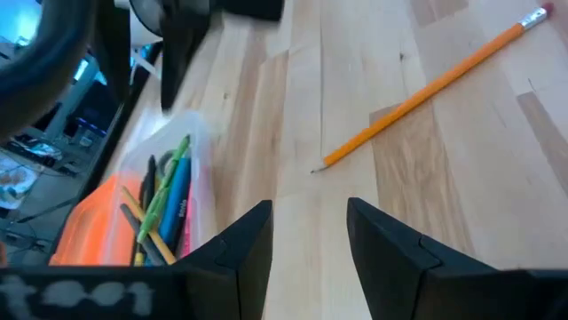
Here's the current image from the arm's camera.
[INFO] the loose pencil at (426, 89) depth value: 0.208 m
[INFO] pixel (59, 148) depth estimate: 2.908 m
[INFO] pixel (39, 132) depth: 2.618 m
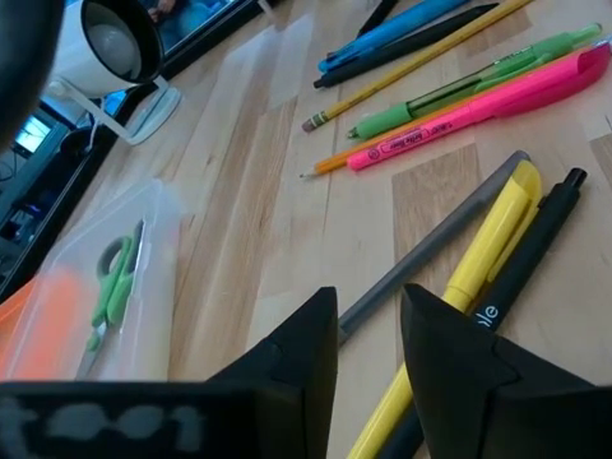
[INFO] the black pen at (523, 260) depth value: 0.142 m
[INFO] the grey pencil at (435, 242) depth estimate: 0.176 m
[INFO] pixel (534, 157) depth: 0.173 m
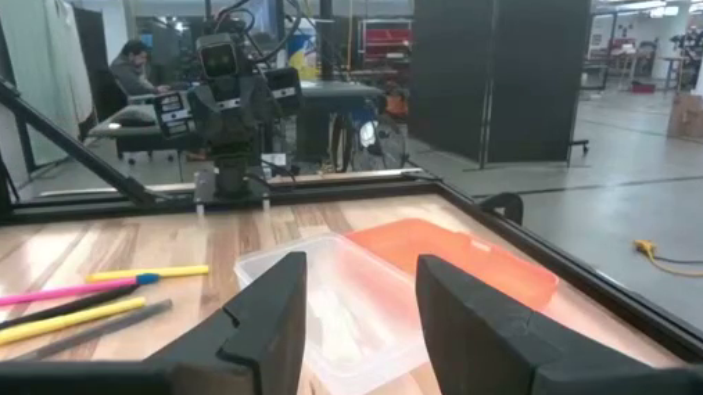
[INFO] pixel (379, 394) depth value: 0.347 m
[INFO] pixel (387, 265) depth estimate: 0.477 m
[INFO] pixel (656, 286) depth: 2.273 m
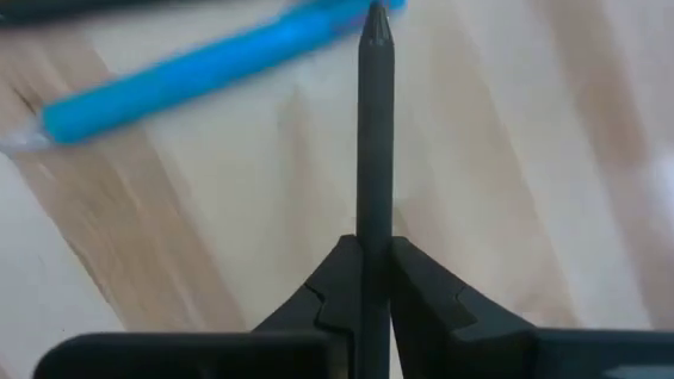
[INFO] the dark pencil at (375, 124) depth value: 0.096 m
[INFO] the blue pen at (208, 66) depth estimate: 0.130 m
[INFO] pixel (272, 138) depth: 0.148 m
